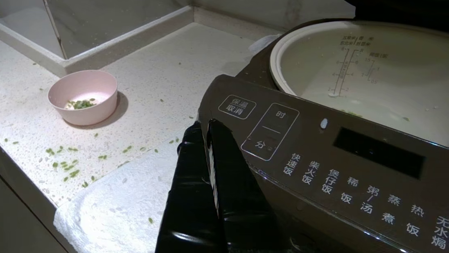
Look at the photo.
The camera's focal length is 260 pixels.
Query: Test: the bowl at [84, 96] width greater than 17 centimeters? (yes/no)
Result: No
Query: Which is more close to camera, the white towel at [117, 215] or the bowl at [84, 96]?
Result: The white towel
